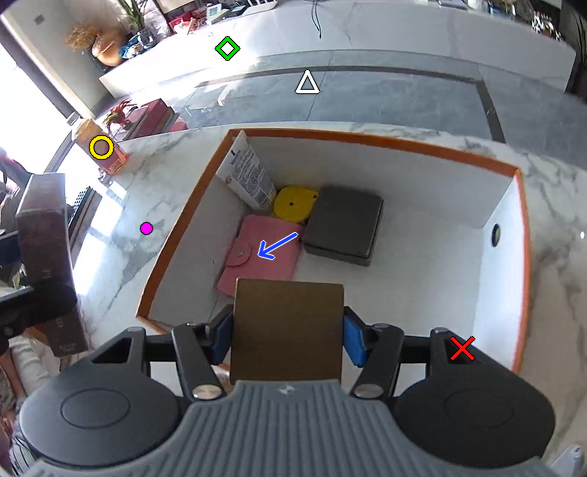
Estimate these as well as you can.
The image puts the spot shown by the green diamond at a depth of 1378 mm.
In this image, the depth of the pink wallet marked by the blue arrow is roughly 315 mm.
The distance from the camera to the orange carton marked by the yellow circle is 473 mm.
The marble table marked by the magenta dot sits 423 mm from the camera.
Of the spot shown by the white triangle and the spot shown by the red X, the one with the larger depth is the spot shown by the white triangle.
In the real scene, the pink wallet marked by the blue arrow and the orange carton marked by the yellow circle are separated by 473 mm, point to point.
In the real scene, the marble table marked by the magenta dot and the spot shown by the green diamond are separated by 1561 mm, point to point.
